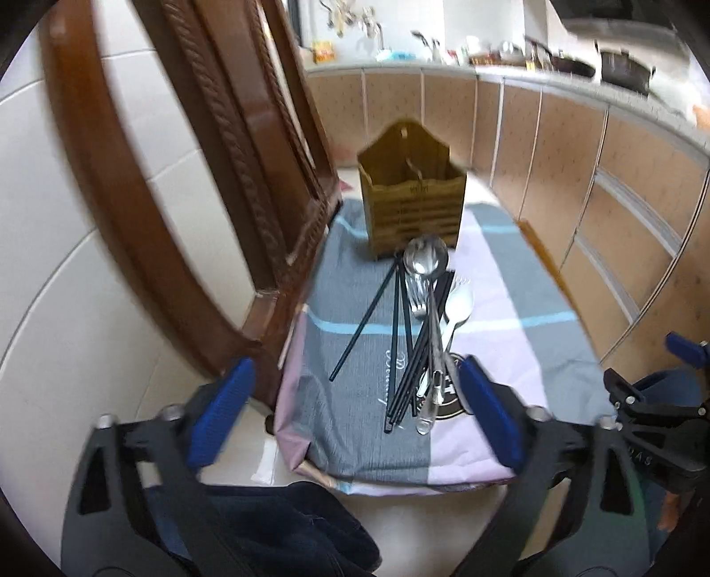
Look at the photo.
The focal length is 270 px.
1. Now determine: the carved wooden chair at (147, 213) or the striped cloth at (501, 320), which is farther from the camera?
The striped cloth
2. Estimate how far the striped cloth at (501, 320) lies from the carved wooden chair at (147, 213) in the physical scene. Use millimeters.
Approximately 379 mm
3. How far is the white spoon at (457, 306) from where the picture was taken in millimeters?
Approximately 351 mm
4. I'm wondering how far the white spoon at (457, 306) is from the cloth-covered seat at (510, 275). Use millimeters.
Approximately 113 mm
5. Which one is less deep in the scene, the metal ladle at (425, 262) or pixel (585, 320)?
The metal ladle at (425, 262)
6. quick q: the cloth-covered seat at (510, 275) under 170 mm from the cam?
No
7. distance the slatted wooden utensil holder at (415, 213) and the metal ladle at (425, 262)
Use millimeters.
Approximately 74 mm
8. Which one is closer up, the slatted wooden utensil holder at (415, 213) or pixel (254, 281)?
Pixel (254, 281)
